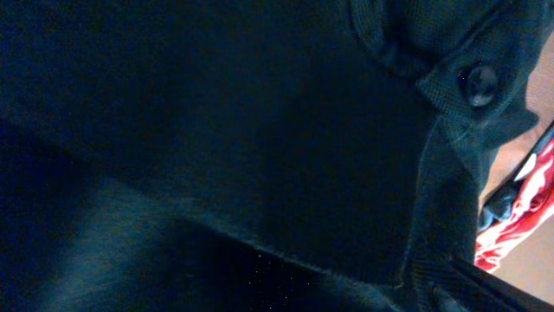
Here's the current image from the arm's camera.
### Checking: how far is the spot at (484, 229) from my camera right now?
That's 429 millimeters.

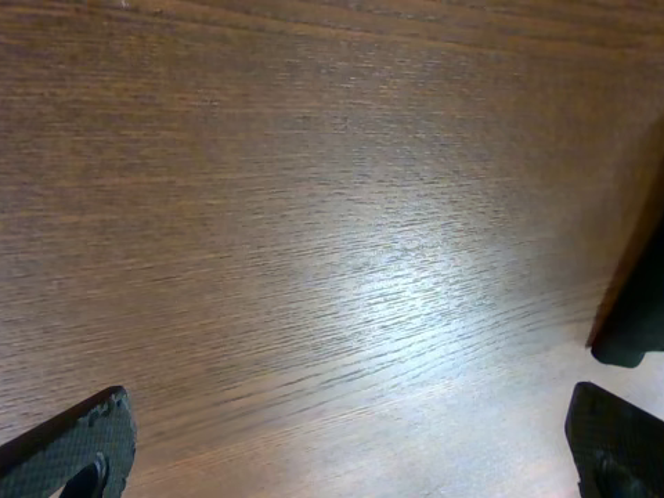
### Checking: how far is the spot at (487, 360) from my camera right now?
That's 267 millimeters.

